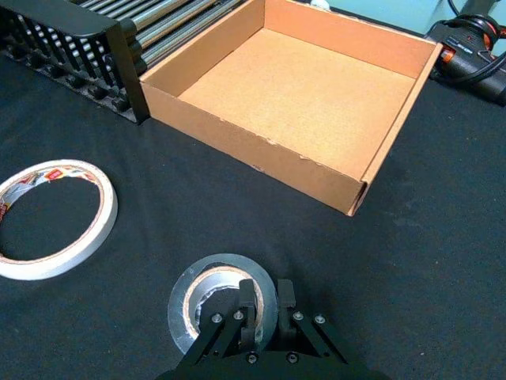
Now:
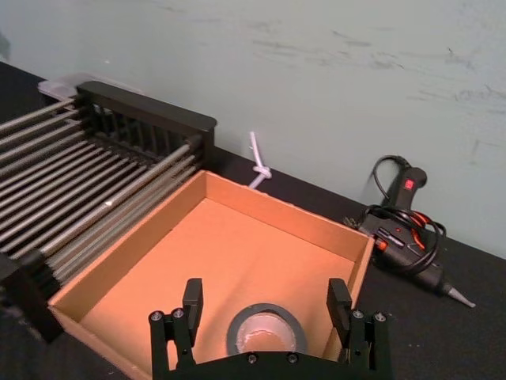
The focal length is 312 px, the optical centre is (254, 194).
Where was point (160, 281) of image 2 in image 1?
[229, 87]
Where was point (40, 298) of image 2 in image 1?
[134, 72]
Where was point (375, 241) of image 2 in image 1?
[443, 49]
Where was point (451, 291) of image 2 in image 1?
out of view
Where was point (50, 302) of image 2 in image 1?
[142, 79]
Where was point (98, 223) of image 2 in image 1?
[173, 16]
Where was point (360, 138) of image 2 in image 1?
out of view
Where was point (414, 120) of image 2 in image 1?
out of view
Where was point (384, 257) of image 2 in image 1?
[449, 67]
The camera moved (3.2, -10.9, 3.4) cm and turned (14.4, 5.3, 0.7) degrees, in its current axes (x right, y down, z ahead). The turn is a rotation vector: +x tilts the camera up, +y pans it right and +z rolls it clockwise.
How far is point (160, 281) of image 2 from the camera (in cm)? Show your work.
In image 1: (229, 87)
Lens distortion: small
Without the rotation = (229, 87) rotated by (-14.4, -5.3, -0.7) degrees = (201, 169)
Disparity in y = 169 - 281 = -112 px
Pixels from centre = 169 - 194 = -25 px
Depth = (focal length × move down - pixels from centre × move ahead) / disparity = (312 × (-10.9) - (-25) × 3.4) / (-112) = (-3400.8 - (-85)) / (-112) = -3315.8 / (-112) = 29.6 cm
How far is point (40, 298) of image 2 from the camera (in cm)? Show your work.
In image 1: (134, 72)
Lens distortion: small
Without the rotation = (134, 72) rotated by (-14.4, -5.3, -0.7) degrees = (107, 155)
Disparity in y = 155 - 298 = -143 px
Pixels from centre = 155 - 194 = -39 px
Depth = (focal length × move down - pixels from centre × move ahead) / disparity = (312 × (-10.9) - (-39) × 3.4) / (-143) = (-3400.8 - (-132.6)) / (-143) = -3268.2 / (-143) = 22.9 cm
